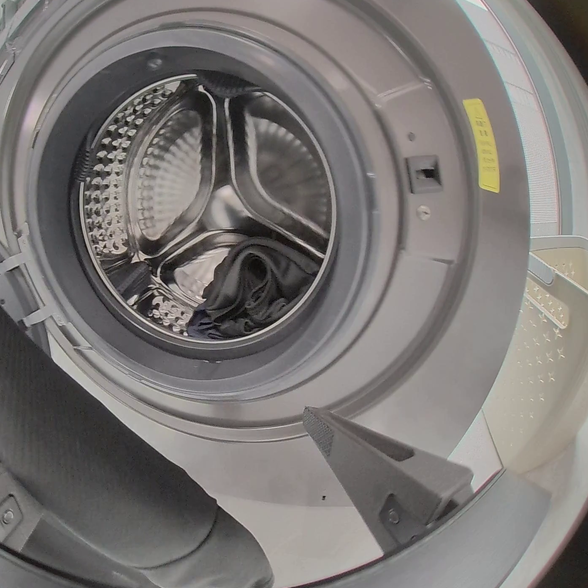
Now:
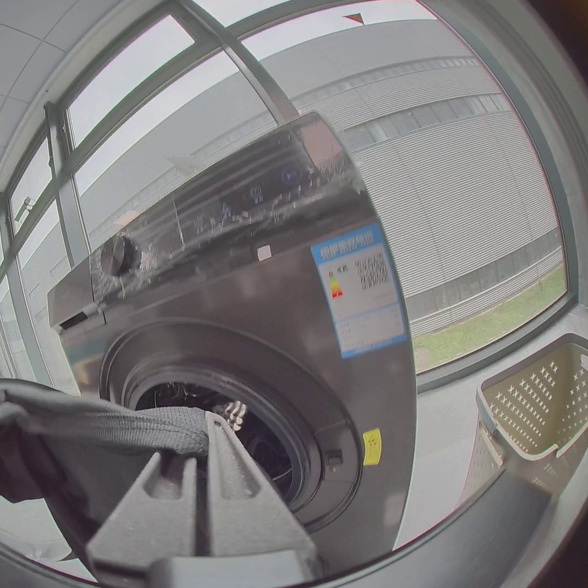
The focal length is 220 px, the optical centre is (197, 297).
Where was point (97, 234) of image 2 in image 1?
hidden
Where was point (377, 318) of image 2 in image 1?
out of view
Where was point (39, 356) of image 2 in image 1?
out of view
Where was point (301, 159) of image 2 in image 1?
out of view
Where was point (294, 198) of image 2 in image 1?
out of view
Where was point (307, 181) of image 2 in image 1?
out of view
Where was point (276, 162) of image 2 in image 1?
out of view
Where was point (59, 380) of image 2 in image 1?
hidden
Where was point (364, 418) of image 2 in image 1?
[453, 76]
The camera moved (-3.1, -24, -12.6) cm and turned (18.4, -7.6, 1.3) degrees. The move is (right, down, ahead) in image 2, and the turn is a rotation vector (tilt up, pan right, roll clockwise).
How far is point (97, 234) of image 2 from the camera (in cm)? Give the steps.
Match in image 1: hidden, so can't triangulate
Depth by eye ≈ 143.9 cm
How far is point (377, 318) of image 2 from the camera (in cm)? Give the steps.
Match in image 1: out of view, so can't triangulate
Depth by eye ≈ 16.4 cm
